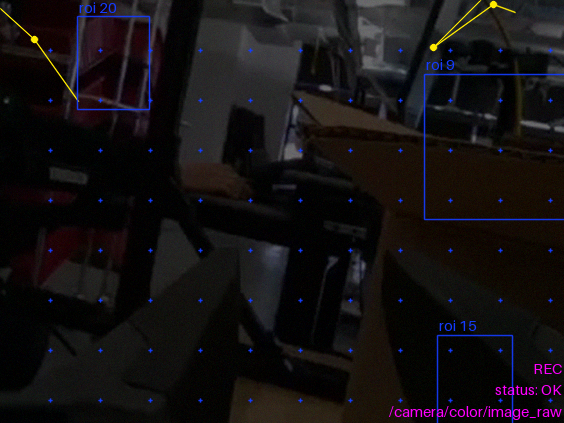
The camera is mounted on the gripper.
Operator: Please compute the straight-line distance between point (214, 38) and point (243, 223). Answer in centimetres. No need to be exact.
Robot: Looks like 304 cm.
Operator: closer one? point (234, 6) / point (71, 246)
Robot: That's point (71, 246).
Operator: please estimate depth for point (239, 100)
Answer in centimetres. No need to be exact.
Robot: I'd estimate 401 cm.
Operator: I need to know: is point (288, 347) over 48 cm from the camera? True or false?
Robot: True.
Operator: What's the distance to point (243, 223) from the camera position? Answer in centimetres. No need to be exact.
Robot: Roughly 117 cm.
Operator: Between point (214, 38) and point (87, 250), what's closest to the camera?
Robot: point (87, 250)
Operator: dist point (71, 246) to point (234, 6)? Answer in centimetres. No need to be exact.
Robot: 203 cm
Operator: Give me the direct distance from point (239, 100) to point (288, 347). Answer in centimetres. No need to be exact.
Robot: My estimate is 329 cm.
